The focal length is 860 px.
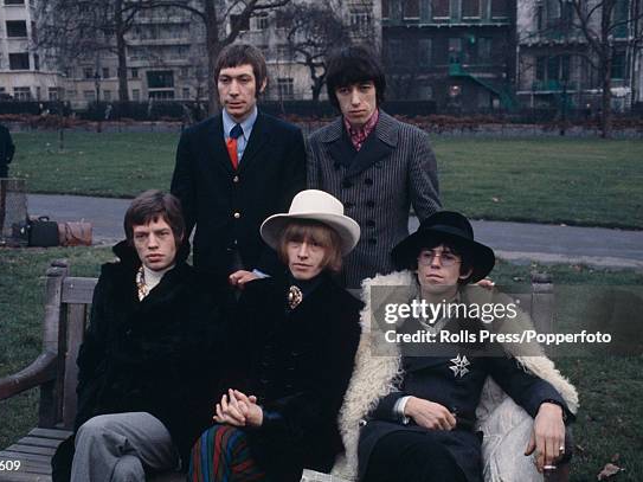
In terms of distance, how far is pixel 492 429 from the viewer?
3613mm

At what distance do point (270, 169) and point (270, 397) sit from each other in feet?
4.24

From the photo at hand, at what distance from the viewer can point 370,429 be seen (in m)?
3.63

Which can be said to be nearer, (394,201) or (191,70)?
(394,201)

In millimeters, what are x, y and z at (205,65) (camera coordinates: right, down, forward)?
(-8461, -12776, 62666)

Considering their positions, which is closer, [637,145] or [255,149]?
[255,149]

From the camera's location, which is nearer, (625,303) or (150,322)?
(150,322)

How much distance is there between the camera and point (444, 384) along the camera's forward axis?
3692mm

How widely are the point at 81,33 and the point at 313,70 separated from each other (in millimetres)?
23150

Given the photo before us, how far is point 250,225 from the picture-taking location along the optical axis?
445 cm

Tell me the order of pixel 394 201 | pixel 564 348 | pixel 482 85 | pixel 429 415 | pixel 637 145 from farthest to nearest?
pixel 482 85, pixel 637 145, pixel 564 348, pixel 394 201, pixel 429 415

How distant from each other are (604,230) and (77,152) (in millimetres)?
21041

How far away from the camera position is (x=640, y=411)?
581cm

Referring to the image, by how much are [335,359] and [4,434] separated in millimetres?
2814

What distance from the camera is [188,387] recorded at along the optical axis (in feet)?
12.4

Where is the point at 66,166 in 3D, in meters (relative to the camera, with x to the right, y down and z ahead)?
(-7.10, -2.08, 23.90)

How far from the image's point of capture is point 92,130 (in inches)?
1823

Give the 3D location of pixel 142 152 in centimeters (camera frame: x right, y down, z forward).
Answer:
(-625, -311, 3001)

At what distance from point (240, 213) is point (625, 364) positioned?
12.6 ft

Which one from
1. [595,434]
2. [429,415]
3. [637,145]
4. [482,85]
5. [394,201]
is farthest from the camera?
[482,85]

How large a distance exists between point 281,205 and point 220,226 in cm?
34

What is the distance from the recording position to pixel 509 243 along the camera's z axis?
11964 mm

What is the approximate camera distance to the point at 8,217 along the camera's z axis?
1268cm
